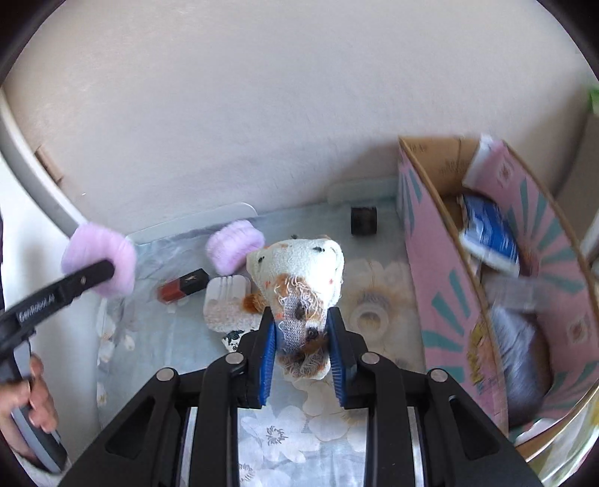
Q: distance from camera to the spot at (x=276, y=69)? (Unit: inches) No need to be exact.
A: approximately 6 inches
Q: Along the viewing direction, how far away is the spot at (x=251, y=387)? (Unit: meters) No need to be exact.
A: approximately 0.07 meters
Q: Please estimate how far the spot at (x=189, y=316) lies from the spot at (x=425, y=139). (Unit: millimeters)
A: approximately 326 millimeters
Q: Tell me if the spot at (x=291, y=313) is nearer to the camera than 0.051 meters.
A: no
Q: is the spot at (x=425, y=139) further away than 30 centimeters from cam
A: no
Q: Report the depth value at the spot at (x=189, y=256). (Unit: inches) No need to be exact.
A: approximately 12 inches
